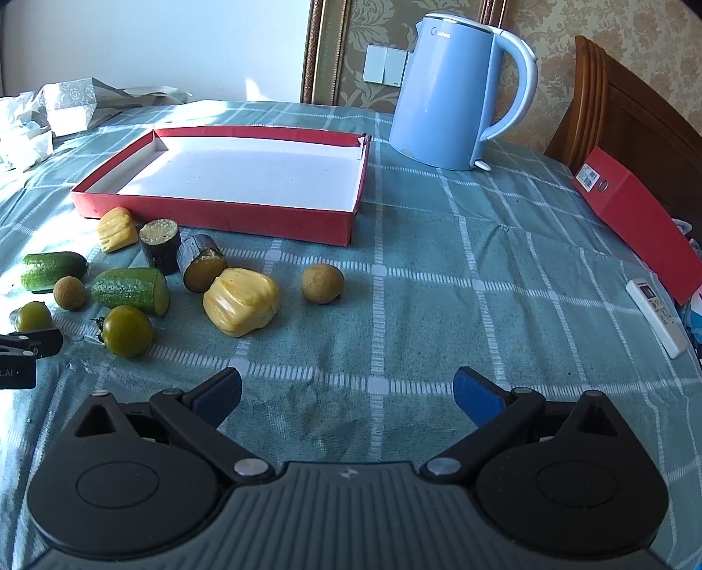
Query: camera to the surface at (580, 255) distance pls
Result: 34.0 centimeters.
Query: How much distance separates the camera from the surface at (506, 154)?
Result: 56.0 centimeters.
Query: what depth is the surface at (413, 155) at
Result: 44.7 centimeters.
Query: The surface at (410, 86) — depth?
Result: 40.9 centimeters.
